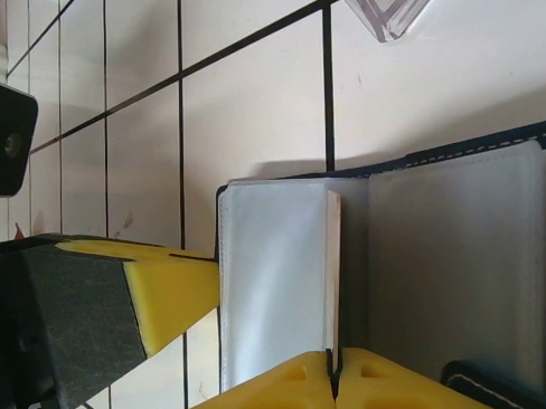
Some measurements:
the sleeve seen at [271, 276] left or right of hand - left
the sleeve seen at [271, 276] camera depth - 14.2 centimeters
